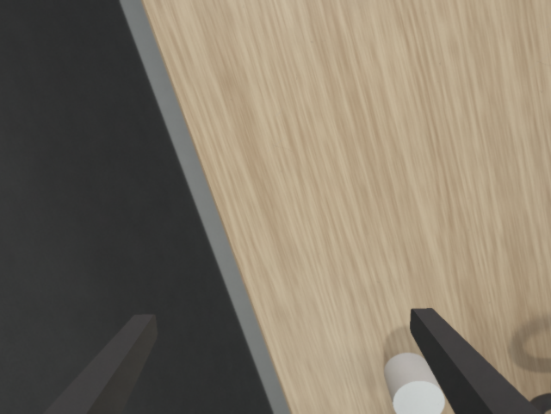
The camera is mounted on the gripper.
What distance is the cap located at 412,385 from the camera at in mm? Digits only.
265
What distance is the spot at pixel 305,45 from the camera at in mm? Digits only.
244
What distance is the spot at pixel 4,31 from the camera at in mm? Digits only.
565
